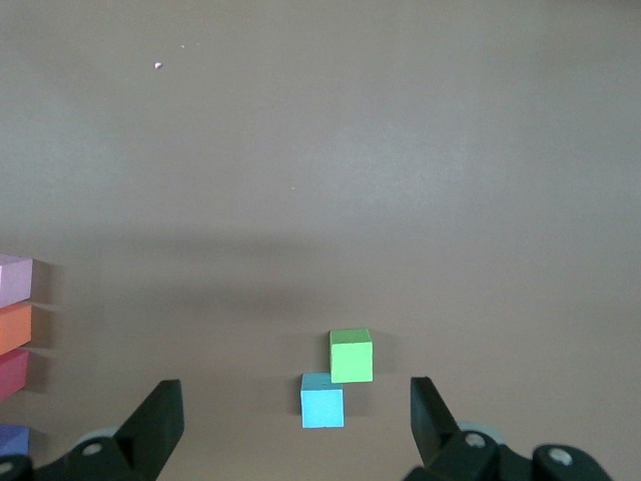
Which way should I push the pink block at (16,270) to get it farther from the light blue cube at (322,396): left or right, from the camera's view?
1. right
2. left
2.
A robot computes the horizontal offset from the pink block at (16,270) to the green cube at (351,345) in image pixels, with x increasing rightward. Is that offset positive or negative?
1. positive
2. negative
1.
